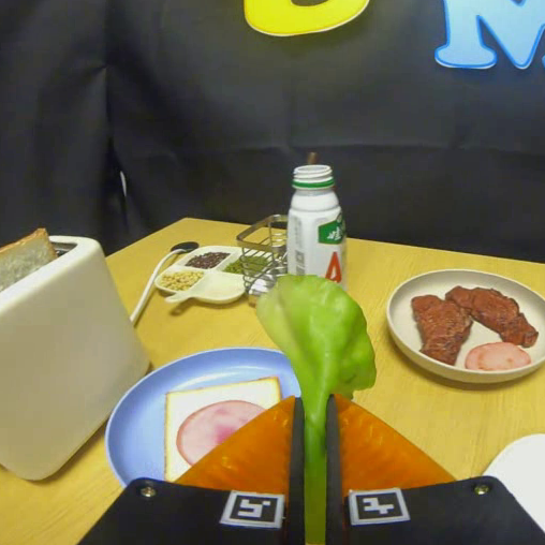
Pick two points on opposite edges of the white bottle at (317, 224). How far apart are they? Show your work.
True span ≈ 5.5 cm
Opposite edges: (287, 223), (345, 226)
Apparent span = √((345 − 287)² + (226 − 223)²) = 58 px
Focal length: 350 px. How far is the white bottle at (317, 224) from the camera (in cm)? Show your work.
Distance from the camera = focal length × true span ÷ apparent span = 350 × 5.5 ÷ 58 = 33.2 cm
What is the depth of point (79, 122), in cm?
71.6
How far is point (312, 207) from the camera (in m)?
0.318
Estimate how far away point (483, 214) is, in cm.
59.3
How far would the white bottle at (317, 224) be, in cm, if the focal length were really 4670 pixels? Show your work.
Distance from the camera = focal length × true span ÷ apparent span = 4670 × 5.5 ÷ 58 = 442.8 cm
